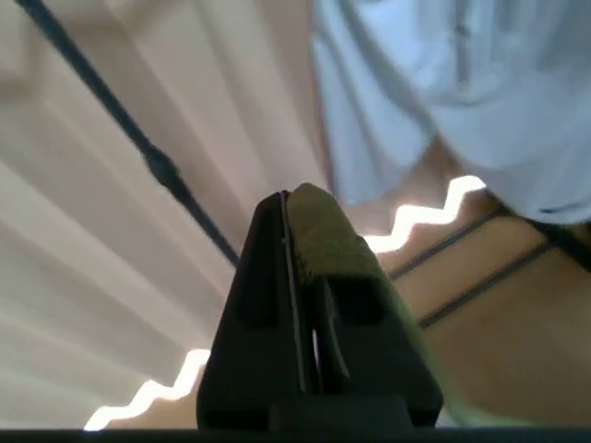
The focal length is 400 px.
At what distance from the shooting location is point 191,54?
0.632 meters

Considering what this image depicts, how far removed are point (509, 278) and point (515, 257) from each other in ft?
0.224

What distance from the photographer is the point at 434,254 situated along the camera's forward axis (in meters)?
1.255

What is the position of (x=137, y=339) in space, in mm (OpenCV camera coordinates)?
(-419, 311, 1030)

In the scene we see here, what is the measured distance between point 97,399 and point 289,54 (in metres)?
1.087

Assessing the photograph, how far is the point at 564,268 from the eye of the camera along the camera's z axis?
1.121m

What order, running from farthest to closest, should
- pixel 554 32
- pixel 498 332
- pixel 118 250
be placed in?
pixel 498 332 → pixel 118 250 → pixel 554 32

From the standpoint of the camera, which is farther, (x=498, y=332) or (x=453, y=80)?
(x=498, y=332)

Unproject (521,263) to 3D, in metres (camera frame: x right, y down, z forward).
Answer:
(0.621, 0.118, 1.160)

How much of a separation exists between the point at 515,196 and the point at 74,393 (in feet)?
3.952

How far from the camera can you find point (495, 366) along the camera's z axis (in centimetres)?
103.1

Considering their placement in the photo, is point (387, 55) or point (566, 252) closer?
point (387, 55)

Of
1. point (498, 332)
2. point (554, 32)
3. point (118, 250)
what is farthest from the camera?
point (498, 332)

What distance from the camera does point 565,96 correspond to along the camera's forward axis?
672 millimetres

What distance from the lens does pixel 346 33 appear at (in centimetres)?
65.2

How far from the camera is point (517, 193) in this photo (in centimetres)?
84.5

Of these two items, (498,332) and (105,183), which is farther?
(498,332)

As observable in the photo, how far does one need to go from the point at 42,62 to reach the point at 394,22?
0.510m

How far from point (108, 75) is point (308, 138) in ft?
1.315

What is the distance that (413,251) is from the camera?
1.278m

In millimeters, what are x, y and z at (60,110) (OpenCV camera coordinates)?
(-360, -172, 587)

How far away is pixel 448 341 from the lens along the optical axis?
43.25 inches

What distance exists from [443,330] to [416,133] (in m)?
0.567
